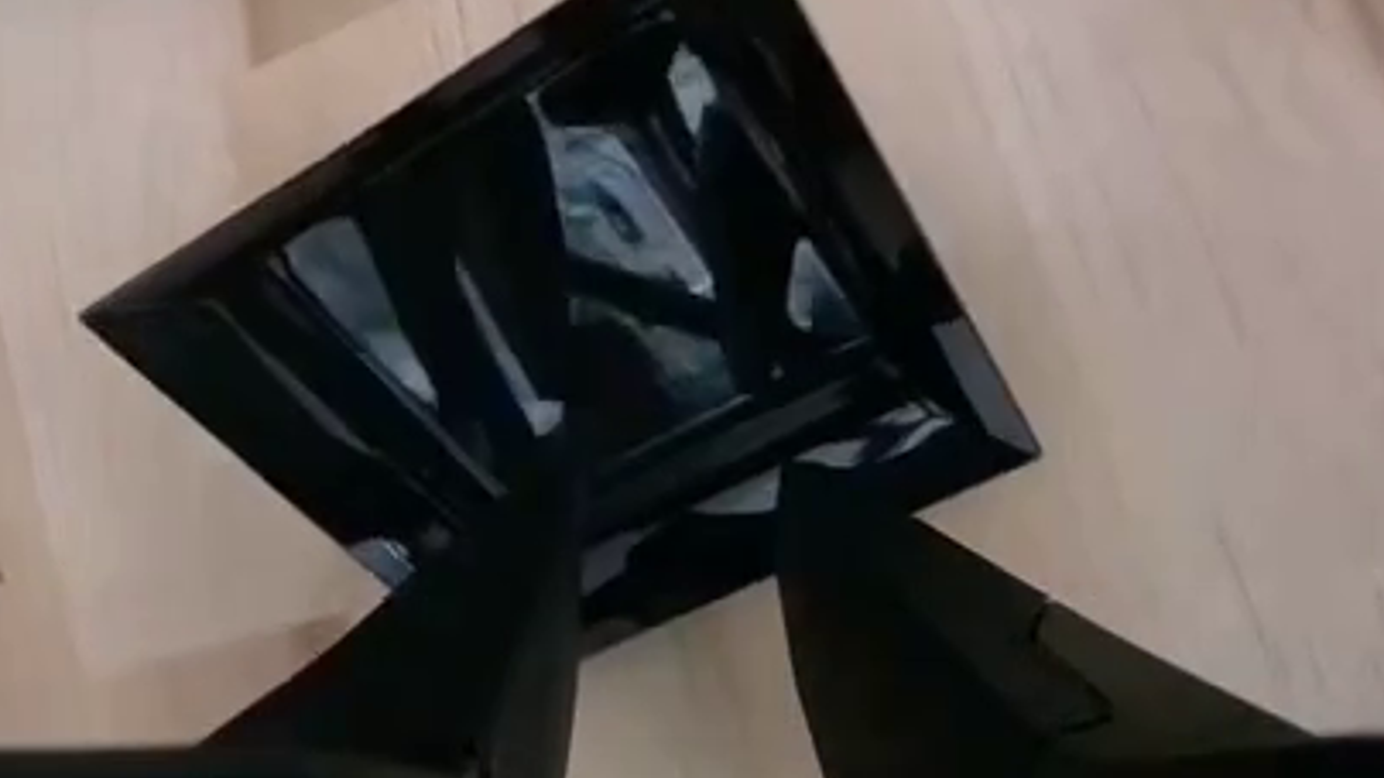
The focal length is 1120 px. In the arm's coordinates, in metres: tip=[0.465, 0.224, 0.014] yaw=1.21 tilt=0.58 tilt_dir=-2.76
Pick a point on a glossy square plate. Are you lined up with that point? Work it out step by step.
Glossy square plate: pixel (566, 296)
Going straight down, the gripper lands at: (696, 500)
Gap right in the picture ≈ -0.006 m
Gap up in the picture ≈ 0.019 m
Picture right, in the arm's axes = (cos(yaw), sin(yaw)) = (cos(1.21), sin(1.21)) = (0.353, 0.936)
Picture up, in the arm's axes = (-sin(yaw), cos(yaw)) = (-0.936, 0.353)
Move = gap right × picture right + gap up × picture up = -0.006 × (0.353, 0.936) + 0.019 × (-0.936, 0.353) = (-0.020, 0.001) m
Target = tip + move = (0.465, 0.224) + (-0.020, 0.001) = (0.445, 0.225) m
Distance to move = √((-0.020)² + 0.001²) = 0.02002 m
Lined up (within 0.02 m)? 0.02002 ≥ 0.02, so no
